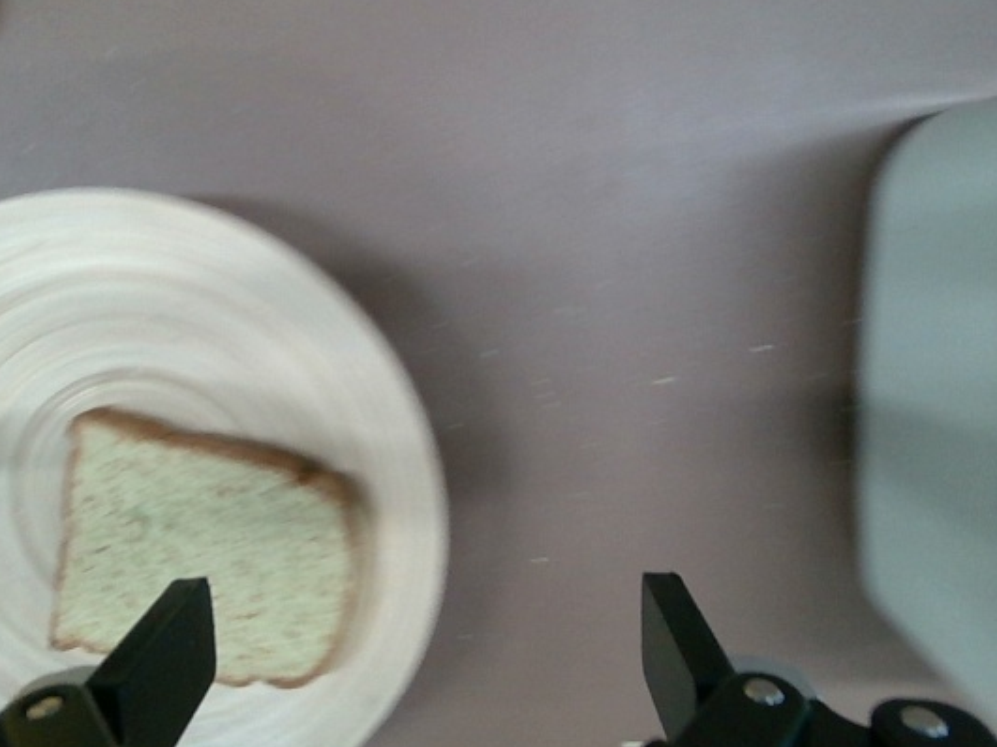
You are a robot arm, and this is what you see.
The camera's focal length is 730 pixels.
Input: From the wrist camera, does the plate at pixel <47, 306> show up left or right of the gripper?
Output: I'm going with left.
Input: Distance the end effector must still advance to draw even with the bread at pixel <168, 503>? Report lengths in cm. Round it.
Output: Estimated 17 centimetres.
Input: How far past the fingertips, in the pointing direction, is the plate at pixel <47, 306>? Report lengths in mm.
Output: It's 166 millimetres.
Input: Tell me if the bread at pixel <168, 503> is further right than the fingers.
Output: No
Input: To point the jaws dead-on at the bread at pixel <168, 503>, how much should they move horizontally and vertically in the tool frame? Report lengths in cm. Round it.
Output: Move the gripper 13 centimetres left and 4 centimetres down.
